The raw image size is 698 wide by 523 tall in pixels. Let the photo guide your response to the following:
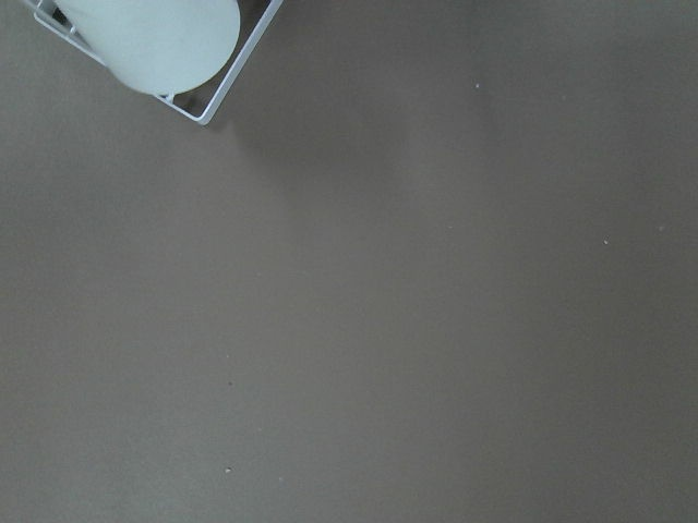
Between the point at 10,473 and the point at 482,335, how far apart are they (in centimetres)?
35.3

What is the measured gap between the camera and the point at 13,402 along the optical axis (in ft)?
1.18

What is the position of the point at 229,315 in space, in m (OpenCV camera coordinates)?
(-0.086, 0.037, 0.364)

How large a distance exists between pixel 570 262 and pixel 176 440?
1.028ft

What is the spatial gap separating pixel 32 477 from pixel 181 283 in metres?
0.18

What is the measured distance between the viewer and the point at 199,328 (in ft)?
1.19

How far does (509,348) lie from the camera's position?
1.213 ft

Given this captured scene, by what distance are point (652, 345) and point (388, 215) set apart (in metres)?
0.22

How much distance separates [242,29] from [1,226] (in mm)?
220

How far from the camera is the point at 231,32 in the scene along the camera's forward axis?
0.26 meters

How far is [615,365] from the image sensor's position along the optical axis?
1.220 ft

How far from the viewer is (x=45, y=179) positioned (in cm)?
35.9

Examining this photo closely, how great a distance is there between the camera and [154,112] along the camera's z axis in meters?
0.36

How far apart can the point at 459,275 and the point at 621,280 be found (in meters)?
0.12

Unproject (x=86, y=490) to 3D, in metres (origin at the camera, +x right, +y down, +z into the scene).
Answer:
(-0.188, 0.162, 0.362)

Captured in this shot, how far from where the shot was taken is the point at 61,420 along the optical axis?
361 millimetres

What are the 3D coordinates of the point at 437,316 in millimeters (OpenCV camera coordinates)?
(64, 38, 368)

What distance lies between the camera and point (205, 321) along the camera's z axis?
36.3cm
